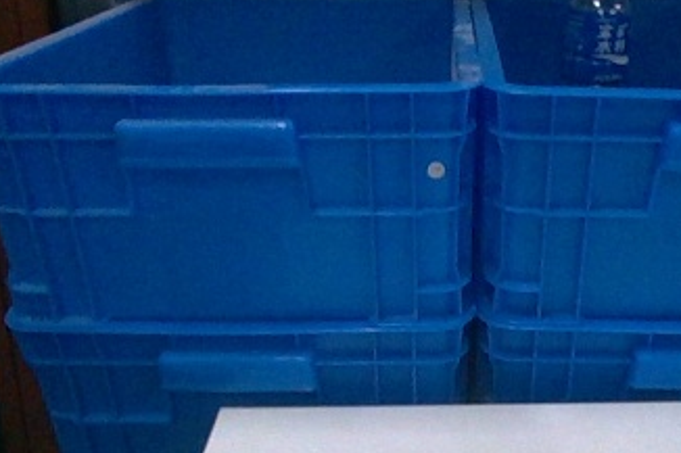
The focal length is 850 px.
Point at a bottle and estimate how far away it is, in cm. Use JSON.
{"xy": [600, 21], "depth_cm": 78.2}
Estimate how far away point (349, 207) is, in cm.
52.2
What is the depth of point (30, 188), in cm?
51.0
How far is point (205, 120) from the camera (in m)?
0.484
